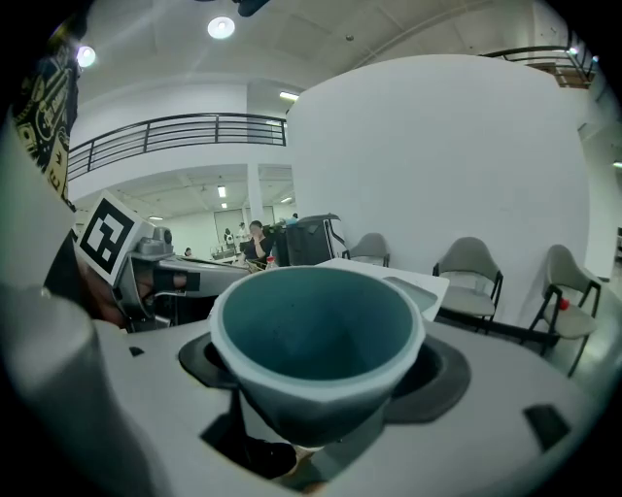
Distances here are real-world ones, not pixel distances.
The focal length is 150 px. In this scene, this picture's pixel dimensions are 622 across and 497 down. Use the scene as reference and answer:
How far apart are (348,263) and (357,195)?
3.773ft

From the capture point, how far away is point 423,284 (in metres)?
0.48

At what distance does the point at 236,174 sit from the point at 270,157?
43.43 inches

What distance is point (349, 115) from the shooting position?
56.76 inches

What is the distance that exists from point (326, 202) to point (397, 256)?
1.33m

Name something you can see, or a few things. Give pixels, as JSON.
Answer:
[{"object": "cup", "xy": [315, 335]}]

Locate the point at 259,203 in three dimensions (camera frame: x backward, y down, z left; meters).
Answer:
(-2.780, -0.875, 1.097)

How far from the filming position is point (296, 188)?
9.716 ft

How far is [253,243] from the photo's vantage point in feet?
6.33

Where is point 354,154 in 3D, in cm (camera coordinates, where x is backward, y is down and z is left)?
(-157.2, -111.4, -48.9)

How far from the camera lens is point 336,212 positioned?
2.08m

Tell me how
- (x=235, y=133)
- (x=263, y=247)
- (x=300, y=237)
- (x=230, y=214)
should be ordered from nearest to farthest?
(x=300, y=237) → (x=263, y=247) → (x=235, y=133) → (x=230, y=214)

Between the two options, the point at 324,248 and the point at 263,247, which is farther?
the point at 263,247

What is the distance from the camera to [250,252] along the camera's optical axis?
1.88 m

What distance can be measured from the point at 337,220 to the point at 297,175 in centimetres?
164.6

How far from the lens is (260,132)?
275.8cm

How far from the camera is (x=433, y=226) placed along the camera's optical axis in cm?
104.7

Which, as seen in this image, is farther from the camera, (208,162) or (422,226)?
(208,162)
